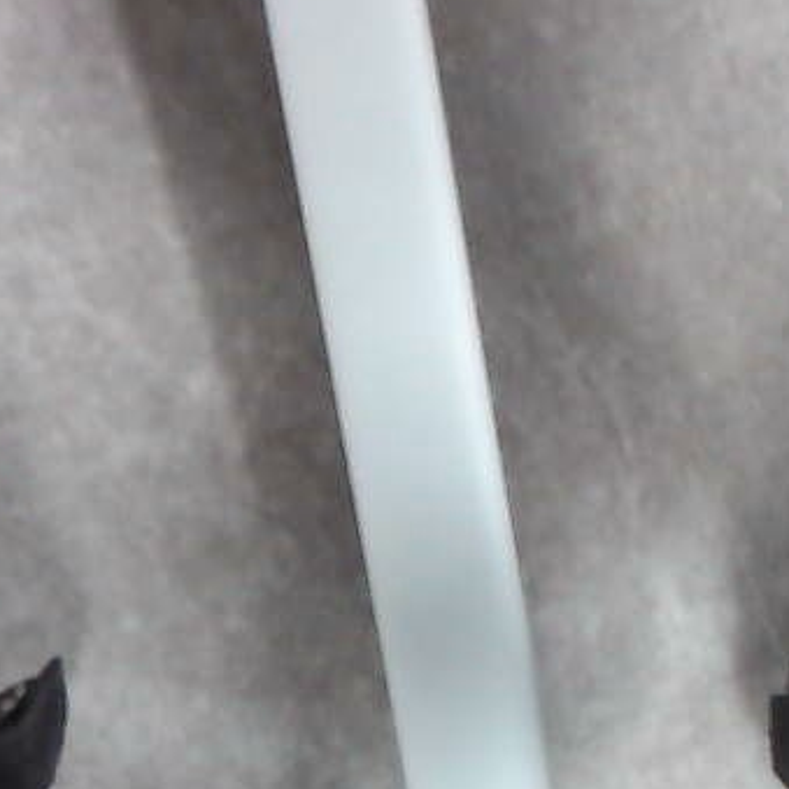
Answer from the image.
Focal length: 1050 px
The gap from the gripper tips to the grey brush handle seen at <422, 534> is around 0.023 metres.
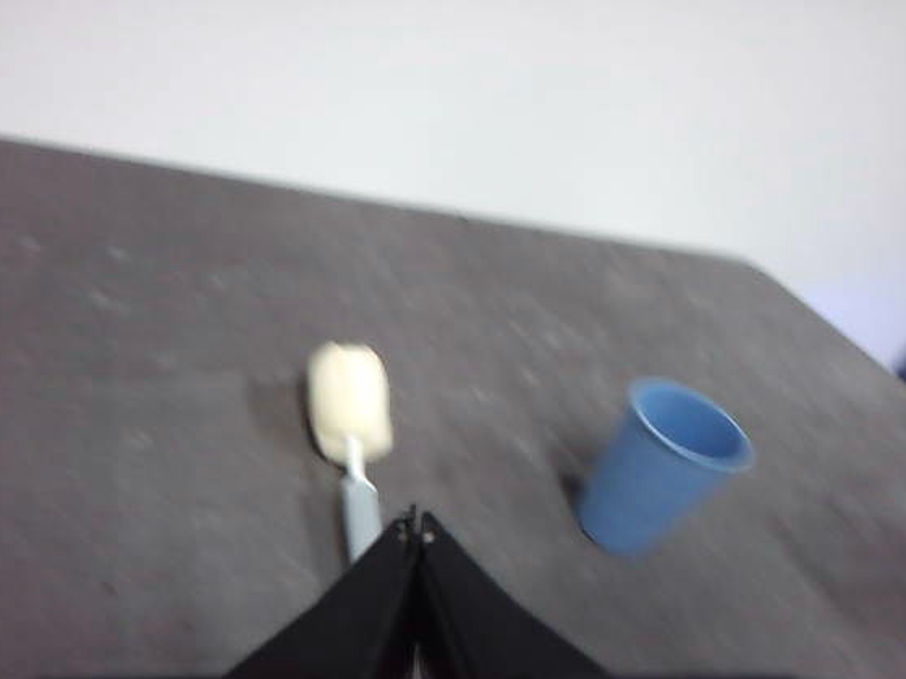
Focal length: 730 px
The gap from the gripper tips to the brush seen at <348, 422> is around 0.351 metres.
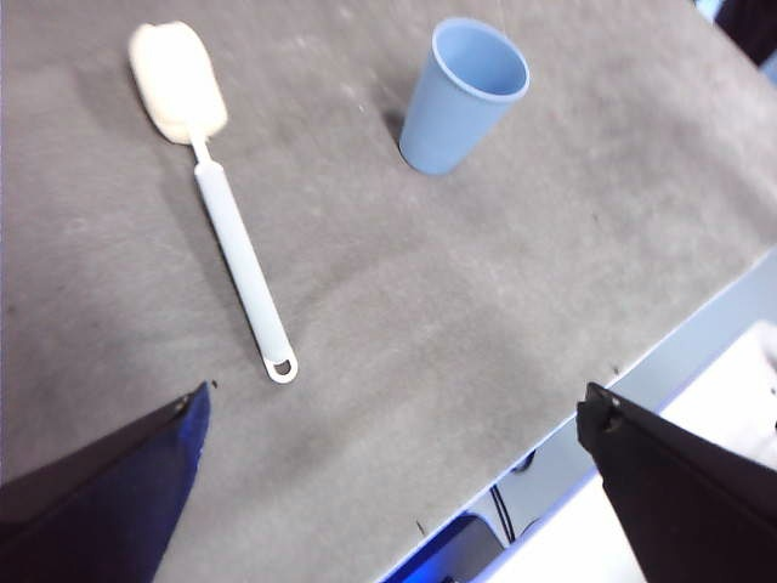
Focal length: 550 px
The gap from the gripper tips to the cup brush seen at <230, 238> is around 0.274 metres.
